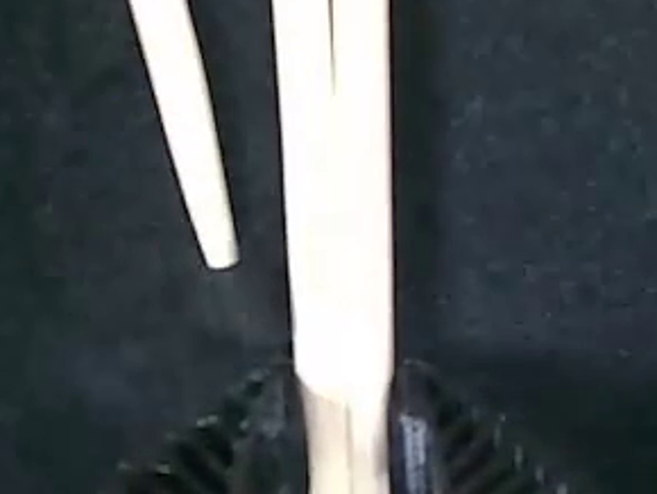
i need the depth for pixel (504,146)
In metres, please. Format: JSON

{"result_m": 0.125}

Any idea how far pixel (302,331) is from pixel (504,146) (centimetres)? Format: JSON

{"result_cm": 3.5}

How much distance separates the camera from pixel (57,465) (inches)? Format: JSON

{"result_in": 5.6}

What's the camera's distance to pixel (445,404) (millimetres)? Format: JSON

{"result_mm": 120}

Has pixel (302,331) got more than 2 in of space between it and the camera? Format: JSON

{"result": true}

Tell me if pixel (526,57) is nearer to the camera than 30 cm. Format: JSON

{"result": true}

